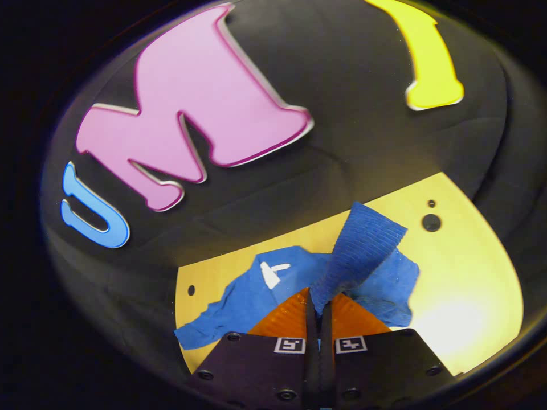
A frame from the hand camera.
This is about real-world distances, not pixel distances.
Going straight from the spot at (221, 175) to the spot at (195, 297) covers 22.0 inches.
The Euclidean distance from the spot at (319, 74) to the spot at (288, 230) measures 17.0 inches.
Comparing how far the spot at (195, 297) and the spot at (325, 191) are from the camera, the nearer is the spot at (325, 191).
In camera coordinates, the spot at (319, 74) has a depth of 6.4 inches.
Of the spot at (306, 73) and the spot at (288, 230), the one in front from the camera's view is the spot at (306, 73).
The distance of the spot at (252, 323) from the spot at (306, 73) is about 22.9 inches.
